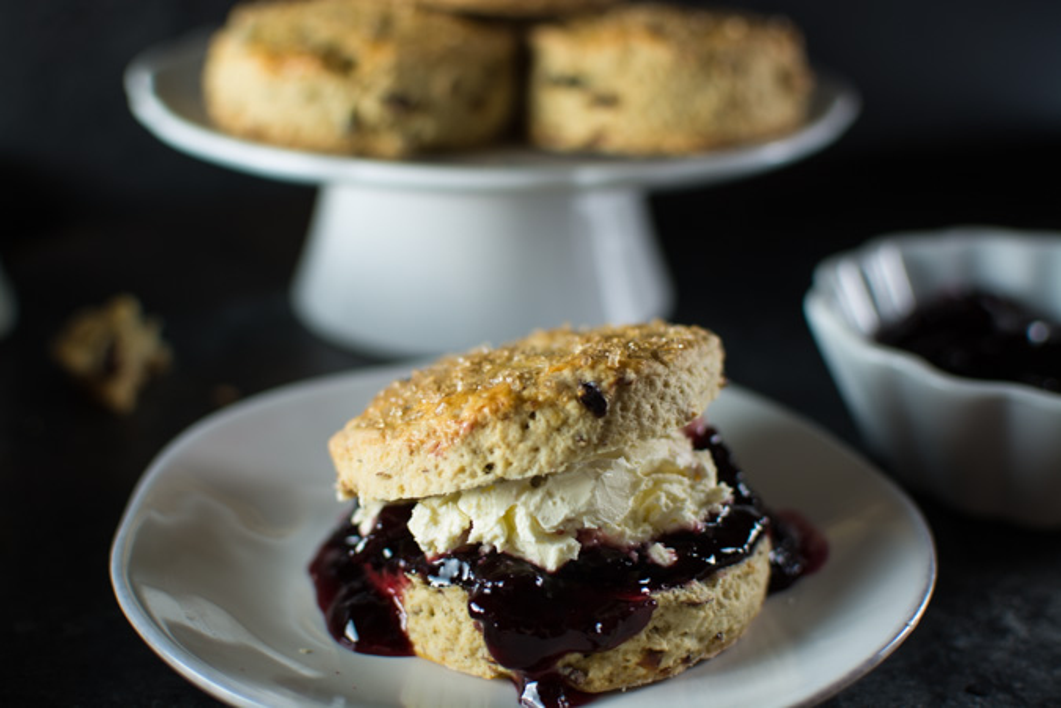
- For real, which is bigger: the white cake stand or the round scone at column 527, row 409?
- The white cake stand
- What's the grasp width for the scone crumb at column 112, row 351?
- Roughly 0.026 metres
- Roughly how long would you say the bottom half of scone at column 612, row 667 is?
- Roughly 0.064 metres
